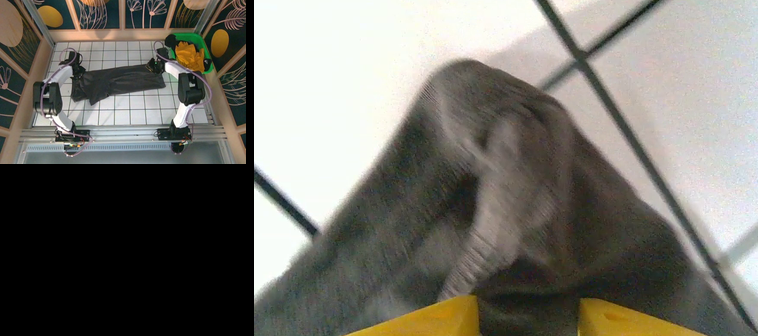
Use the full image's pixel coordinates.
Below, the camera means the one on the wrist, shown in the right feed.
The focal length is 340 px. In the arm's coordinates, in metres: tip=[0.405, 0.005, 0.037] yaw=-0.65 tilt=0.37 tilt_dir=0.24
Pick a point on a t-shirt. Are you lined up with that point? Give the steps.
T-shirt: at (509, 189)
Where the gripper would land: (528, 314)
Offset right in the image ~ -0.005 m
Offset up in the image ~ 0.034 m
Image right, in the arm's axes = (cos(yaw), sin(yaw)) = (cos(-0.65), sin(-0.65)) = (0.796, -0.605)
Image up, in the arm's axes = (-sin(yaw), cos(yaw)) = (0.605, 0.796)
Move = offset right * image right + offset up * image up = -0.005 * (0.796, -0.605) + 0.034 * (0.605, 0.796) = (0.017, 0.030) m
New position = tip + move = (0.405, 0.005) + (0.017, 0.030) = (0.422, 0.035) m
Distance to move = sqrt(0.017**2 + 0.030**2) = 0.034 m
Lined up (within 0.02 m)? 0.034 >= 0.02, so no
